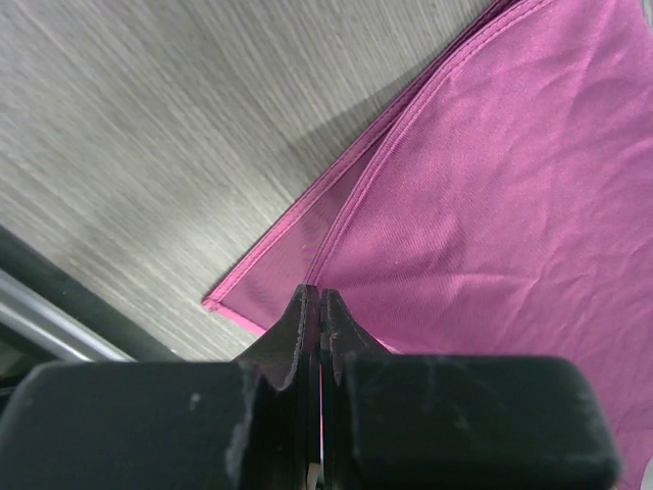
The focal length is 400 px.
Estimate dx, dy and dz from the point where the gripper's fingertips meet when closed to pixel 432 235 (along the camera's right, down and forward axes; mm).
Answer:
(54, -24, 47)

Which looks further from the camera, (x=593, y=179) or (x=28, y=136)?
(x=593, y=179)

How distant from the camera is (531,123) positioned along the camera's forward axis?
184 mm

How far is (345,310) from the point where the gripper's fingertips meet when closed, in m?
0.03

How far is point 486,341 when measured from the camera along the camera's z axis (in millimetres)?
241

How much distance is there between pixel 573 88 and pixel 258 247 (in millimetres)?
170

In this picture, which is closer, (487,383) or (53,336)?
(487,383)

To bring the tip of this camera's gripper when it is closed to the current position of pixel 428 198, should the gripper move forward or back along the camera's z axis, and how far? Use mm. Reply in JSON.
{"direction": "forward", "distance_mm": 40}

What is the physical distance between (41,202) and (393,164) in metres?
0.17

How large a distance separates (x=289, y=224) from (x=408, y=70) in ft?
0.31

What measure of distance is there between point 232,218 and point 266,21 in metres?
0.09

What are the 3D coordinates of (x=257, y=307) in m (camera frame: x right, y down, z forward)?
(-0.041, 0.036, 0.237)

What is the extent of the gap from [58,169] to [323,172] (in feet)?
0.40

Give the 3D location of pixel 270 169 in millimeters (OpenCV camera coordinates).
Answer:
(-28, -38, 195)

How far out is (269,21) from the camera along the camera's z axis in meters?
0.16

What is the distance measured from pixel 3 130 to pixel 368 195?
0.16 m

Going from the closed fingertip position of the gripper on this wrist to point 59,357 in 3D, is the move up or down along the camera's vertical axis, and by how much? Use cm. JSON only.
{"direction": "down", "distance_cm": 4.8}

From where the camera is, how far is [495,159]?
0.19 meters

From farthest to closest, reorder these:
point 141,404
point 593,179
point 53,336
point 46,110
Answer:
1. point 53,336
2. point 593,179
3. point 46,110
4. point 141,404

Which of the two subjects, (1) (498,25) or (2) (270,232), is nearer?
(1) (498,25)

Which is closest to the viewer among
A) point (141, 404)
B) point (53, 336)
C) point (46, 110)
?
point (141, 404)

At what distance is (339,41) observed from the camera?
0.17 m

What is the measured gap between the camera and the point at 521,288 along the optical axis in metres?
0.22

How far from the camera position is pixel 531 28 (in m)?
0.18

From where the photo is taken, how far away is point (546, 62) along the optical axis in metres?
0.18

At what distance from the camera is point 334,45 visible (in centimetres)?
17.0

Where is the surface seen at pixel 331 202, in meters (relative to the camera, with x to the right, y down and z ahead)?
(0.002, -0.023, 0.209)
